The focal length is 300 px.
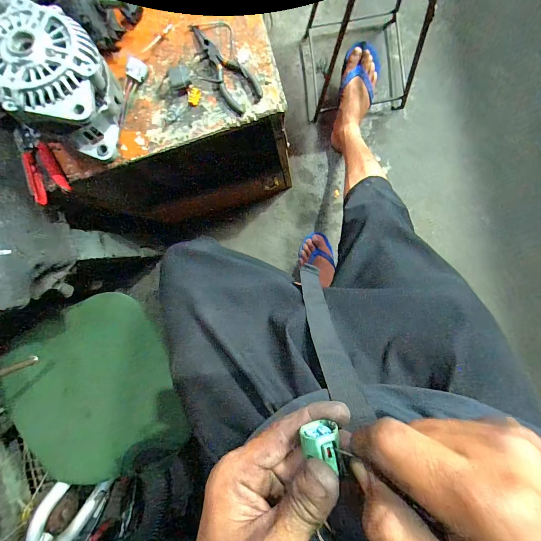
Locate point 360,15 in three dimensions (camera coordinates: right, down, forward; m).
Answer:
(0.276, -0.779, 0.925)

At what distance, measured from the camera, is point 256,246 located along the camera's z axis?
3.247 ft

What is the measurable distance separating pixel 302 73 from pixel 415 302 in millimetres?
841

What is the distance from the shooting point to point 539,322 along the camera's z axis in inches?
39.69

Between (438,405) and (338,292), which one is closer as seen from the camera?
(438,405)

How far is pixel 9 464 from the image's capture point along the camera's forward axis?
952mm

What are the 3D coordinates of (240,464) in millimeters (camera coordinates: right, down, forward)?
(-19, 122, 191)

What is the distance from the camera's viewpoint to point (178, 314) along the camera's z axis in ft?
1.44

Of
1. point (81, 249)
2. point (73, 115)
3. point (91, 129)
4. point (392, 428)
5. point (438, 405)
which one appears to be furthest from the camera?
point (81, 249)

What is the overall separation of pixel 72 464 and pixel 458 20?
1.59 m

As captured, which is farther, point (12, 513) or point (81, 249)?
point (12, 513)

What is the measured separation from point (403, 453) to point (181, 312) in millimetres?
358

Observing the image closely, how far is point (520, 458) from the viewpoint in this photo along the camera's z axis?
121mm

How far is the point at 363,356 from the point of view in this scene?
0.33 meters

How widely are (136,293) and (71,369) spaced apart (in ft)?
1.20

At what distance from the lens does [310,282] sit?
16.23 inches

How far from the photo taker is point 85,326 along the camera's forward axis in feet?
2.27

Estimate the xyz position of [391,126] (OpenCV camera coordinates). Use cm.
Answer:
(36.8, -44.0, 92.4)

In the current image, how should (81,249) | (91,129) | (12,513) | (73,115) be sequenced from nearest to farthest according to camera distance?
(73,115)
(91,129)
(81,249)
(12,513)

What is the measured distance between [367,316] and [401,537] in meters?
0.27

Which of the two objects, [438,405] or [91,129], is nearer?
[438,405]

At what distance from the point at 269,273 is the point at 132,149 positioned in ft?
0.96

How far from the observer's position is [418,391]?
0.29 m
